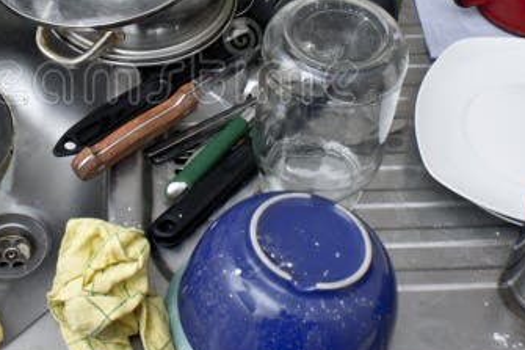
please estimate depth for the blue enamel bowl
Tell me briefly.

The depth is 0.725 m.

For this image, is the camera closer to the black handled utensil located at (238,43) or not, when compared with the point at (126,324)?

no

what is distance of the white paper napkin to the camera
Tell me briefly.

Somewhere near 1.022 m.

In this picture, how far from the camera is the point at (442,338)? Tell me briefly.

0.818 m.

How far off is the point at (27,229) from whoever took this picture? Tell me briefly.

1.009 m.

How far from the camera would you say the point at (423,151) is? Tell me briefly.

Depth: 0.902 m.

